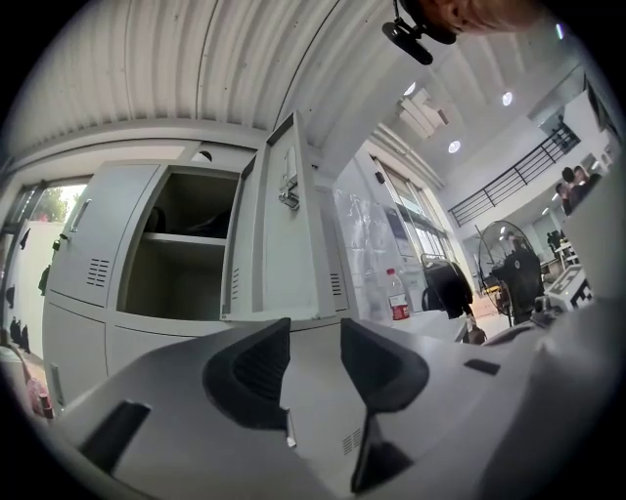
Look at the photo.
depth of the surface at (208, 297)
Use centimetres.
Depth: 47.2 centimetres.
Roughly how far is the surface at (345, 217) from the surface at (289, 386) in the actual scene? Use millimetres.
I'd say 639 millimetres.
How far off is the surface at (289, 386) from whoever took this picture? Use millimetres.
239 millimetres or so.
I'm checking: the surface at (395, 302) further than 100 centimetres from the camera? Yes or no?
no
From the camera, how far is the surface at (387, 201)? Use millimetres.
Roughly 1869 millimetres.
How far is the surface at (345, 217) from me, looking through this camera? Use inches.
I'd say 26.1 inches.
